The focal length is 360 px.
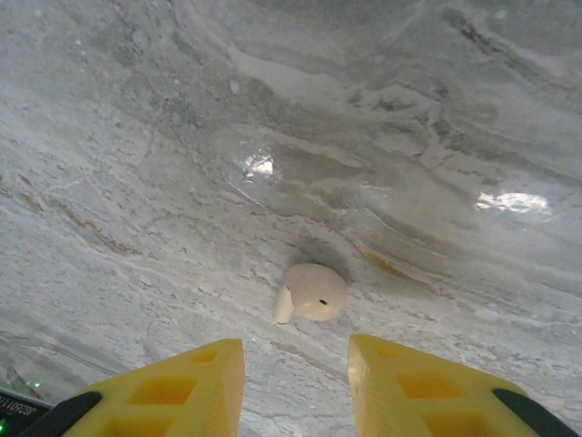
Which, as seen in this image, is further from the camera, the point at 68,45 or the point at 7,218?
the point at 7,218

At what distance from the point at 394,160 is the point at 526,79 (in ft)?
0.09

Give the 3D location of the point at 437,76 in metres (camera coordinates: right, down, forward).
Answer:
(0.028, -0.028, 0.069)

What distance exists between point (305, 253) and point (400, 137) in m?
0.04

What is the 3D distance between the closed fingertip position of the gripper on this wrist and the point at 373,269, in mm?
31

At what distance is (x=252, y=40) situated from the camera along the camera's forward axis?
0.244 feet

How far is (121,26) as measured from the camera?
0.264 ft

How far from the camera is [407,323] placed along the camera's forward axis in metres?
0.11

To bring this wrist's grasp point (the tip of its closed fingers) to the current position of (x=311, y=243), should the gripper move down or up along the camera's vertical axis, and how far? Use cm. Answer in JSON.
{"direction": "up", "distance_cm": 2.8}

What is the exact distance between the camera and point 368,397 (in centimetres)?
7.1

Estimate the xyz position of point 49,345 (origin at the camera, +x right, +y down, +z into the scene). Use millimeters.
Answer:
(-133, 69, 193)

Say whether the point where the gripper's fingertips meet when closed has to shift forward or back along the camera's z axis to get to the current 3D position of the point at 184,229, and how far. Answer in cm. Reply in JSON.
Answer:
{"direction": "forward", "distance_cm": 1.9}

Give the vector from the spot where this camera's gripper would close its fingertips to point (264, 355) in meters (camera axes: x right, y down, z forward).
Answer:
(-0.012, 0.018, 0.046)

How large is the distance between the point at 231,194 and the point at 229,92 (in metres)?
0.03

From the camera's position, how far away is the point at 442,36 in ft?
0.21

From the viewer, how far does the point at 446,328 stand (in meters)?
0.10

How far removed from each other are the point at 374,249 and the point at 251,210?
3.6 cm

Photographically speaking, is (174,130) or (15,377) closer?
(174,130)

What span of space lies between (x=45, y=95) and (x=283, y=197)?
0.07 m

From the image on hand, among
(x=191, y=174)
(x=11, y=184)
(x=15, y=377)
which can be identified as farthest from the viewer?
(x=15, y=377)

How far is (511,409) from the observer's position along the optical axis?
0.187ft

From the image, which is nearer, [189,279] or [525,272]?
[525,272]

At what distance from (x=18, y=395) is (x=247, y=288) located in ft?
0.83

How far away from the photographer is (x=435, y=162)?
0.08 meters

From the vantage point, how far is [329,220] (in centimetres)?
9.5

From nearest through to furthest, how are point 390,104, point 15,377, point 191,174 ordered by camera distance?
point 390,104
point 191,174
point 15,377

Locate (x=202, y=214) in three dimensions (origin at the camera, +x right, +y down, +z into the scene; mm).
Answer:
(-27, -1, 106)
